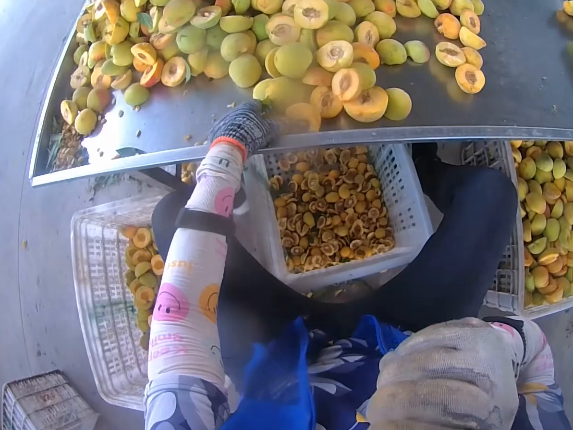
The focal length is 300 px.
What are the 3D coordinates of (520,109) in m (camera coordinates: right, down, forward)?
(0.493, -0.215, 0.445)

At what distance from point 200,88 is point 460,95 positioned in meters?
0.52

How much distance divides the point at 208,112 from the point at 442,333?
1.659 feet

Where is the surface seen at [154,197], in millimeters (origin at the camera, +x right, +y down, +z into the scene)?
(-306, -37, 634)

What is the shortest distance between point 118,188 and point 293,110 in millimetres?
830

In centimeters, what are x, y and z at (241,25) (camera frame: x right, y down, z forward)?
(-8.5, -34.2, 45.0)

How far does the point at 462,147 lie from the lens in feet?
2.76

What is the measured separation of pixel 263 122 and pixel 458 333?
0.34m

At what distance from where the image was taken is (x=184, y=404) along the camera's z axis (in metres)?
0.20

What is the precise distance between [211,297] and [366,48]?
442 mm

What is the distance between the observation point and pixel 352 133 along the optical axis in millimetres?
413

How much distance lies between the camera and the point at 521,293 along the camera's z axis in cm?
50.4

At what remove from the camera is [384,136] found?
409 mm

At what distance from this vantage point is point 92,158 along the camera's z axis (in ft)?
1.72

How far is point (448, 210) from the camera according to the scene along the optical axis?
467 mm

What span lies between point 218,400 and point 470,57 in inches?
26.51

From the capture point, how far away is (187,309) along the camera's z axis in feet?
0.90

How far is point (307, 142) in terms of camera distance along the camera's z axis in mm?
418
